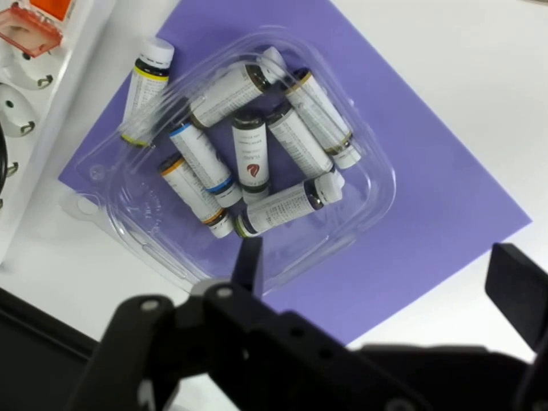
[request] How far is the surface at (177, 169) from where the picture was taken? Use cm.
[reply] 34.3 cm.
[request] Could you estimate how far the surface at (72, 23) is from the camera? Use cm.
[reply] Somewhere near 27.1 cm.
[request] Please report the distance between the lens and the surface at (304, 55). Use cm.
[reply] Somewhere near 29.8 cm.
[request] what is distance of the surface at (535, 145) to the camera
Use cm.
[reply] The surface at (535, 145) sits about 32.1 cm away.
[request] Pick the farther one: the surface at (293, 333) or the surface at (351, 307).
[reply] The surface at (351, 307) is the farther one.
